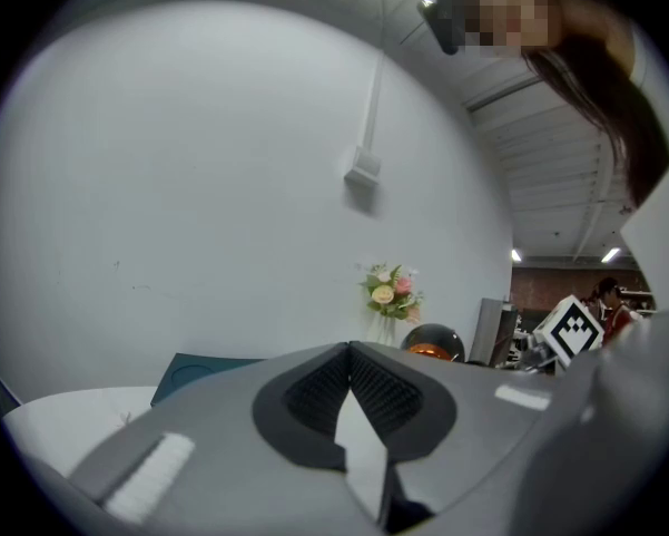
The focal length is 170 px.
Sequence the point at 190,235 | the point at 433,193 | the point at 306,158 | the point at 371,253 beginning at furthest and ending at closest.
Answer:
the point at 433,193 → the point at 371,253 → the point at 306,158 → the point at 190,235

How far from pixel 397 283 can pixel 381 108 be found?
0.62 metres

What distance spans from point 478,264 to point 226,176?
3.725ft

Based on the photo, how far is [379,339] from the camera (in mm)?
352

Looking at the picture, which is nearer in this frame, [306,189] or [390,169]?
[306,189]

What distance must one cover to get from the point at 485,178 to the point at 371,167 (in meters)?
1.13

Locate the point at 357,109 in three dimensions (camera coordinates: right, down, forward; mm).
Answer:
(71, -508, 411)

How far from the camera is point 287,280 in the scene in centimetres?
36.2

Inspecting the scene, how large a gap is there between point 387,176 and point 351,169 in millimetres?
163

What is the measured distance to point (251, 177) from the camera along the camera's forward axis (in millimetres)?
317

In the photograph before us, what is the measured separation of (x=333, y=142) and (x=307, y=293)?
1.322 ft

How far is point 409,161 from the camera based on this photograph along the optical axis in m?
0.50

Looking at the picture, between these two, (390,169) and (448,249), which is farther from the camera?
(448,249)

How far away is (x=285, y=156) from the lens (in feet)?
1.12

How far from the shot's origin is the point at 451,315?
649 millimetres

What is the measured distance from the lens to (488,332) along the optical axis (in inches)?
29.72

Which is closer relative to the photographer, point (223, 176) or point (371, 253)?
point (223, 176)

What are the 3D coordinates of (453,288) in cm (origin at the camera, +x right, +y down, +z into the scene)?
(52.3, 9.2, 64.1)

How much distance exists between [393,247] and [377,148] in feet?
1.04

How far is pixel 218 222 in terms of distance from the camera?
0.978 ft

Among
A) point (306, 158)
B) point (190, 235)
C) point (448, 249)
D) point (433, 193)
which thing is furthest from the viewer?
point (448, 249)

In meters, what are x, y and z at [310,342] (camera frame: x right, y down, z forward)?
(-0.060, 0.182, 0.388)

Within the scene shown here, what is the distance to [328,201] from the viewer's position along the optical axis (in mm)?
393
